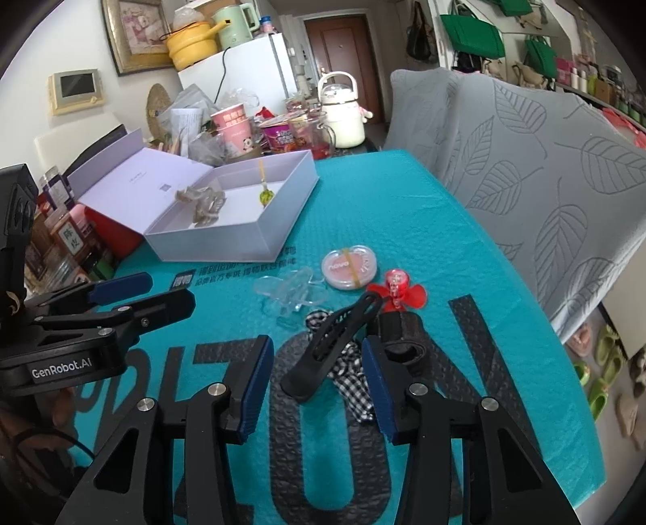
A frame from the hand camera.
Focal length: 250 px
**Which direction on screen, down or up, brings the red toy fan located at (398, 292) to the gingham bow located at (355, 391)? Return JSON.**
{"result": "down"}

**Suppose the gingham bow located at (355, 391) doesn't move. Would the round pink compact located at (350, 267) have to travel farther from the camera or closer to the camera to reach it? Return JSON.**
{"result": "closer"}

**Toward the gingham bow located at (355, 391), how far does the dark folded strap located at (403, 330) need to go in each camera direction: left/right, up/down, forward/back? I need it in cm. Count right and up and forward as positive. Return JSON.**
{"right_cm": -3.1, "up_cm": -4.1, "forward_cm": -0.2}

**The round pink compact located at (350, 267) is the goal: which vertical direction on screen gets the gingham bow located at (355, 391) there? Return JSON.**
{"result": "up"}

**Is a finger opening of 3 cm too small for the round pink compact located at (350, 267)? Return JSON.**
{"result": true}

